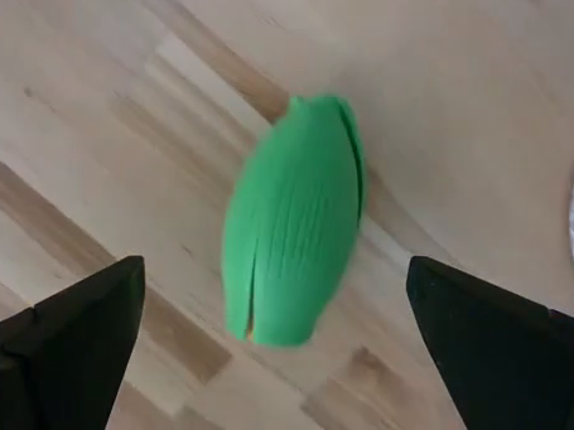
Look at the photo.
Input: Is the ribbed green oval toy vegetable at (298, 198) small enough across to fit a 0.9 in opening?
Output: No.
